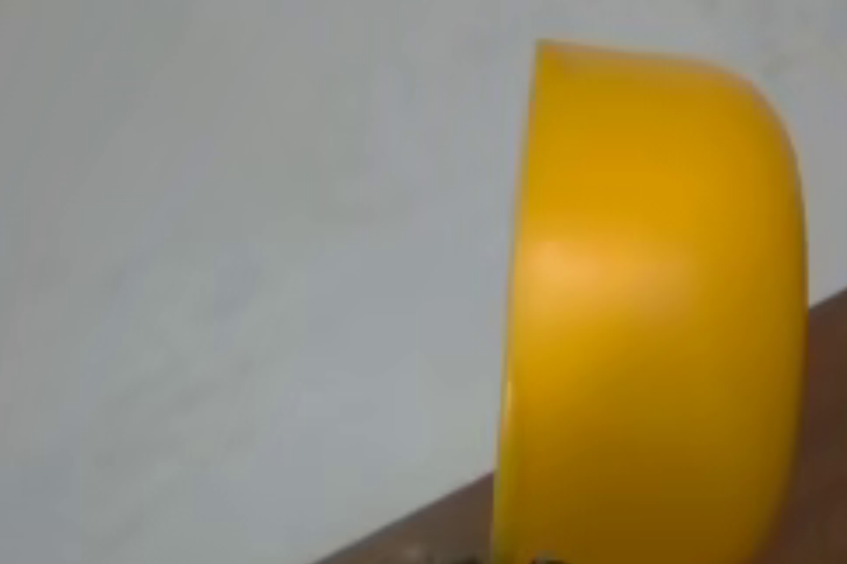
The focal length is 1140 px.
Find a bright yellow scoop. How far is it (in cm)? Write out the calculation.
Position in the image: (656, 324)
Edges: (512, 314), (801, 336)
Span in pixels = sqrt((801 - 512)**2 + (336 - 314)**2) = 290 px
Physical span ~ 2.9 cm
Distance = focal length * physical span / span in pixels = 1140 * 2.9 / 290 = 11.4 cm
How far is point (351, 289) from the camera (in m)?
0.531
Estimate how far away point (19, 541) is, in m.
0.634
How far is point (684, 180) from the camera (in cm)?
11.0
